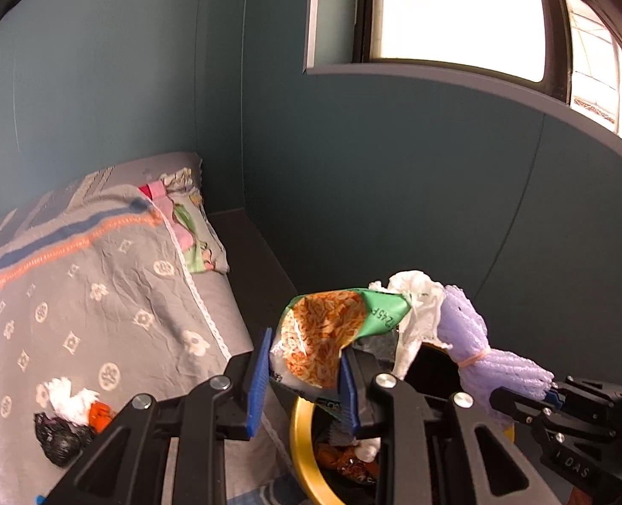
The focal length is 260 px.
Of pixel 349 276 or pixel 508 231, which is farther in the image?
pixel 349 276

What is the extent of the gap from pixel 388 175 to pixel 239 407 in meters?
0.511

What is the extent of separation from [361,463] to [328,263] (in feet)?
1.925

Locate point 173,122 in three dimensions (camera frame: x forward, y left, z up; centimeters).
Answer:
(119.8, 76.9, 75.4)

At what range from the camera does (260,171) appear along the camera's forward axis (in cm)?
125.9

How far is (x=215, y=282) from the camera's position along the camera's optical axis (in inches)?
18.89

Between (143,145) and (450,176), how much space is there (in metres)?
1.512

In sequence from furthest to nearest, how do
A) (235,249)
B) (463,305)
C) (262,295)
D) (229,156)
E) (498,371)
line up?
(229,156) → (235,249) → (262,295) → (463,305) → (498,371)

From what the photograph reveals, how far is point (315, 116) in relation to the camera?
68.9 cm

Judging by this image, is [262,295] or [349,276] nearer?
[349,276]

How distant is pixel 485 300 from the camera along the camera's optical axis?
0.348 m

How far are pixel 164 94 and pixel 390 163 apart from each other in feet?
4.353

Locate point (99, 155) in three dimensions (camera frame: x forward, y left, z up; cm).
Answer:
(105.0, 120.0, 58.8)

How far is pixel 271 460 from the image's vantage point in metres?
0.221

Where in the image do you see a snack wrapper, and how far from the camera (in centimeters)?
(322, 332), 10.7 centimeters

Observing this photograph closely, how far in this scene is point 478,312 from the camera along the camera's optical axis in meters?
0.363

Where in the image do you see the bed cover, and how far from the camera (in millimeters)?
(88, 286), 377 millimeters

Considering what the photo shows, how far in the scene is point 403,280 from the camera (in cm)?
13.6

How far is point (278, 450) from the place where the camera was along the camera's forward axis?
23.6 centimetres
